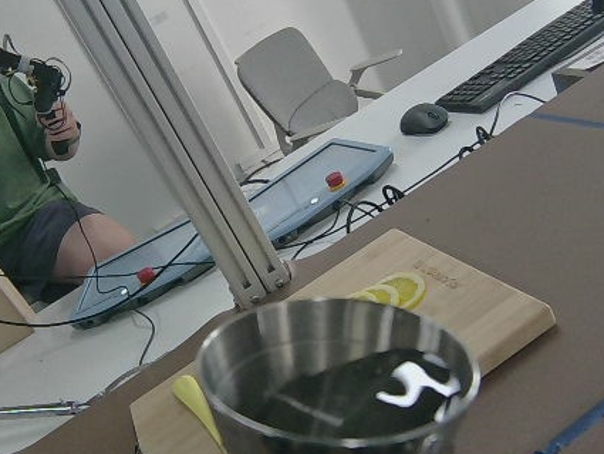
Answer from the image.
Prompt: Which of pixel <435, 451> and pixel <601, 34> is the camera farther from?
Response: pixel <601, 34>

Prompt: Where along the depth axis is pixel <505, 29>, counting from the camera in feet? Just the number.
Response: 5.1

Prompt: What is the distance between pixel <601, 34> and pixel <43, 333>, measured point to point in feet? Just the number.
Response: 3.9

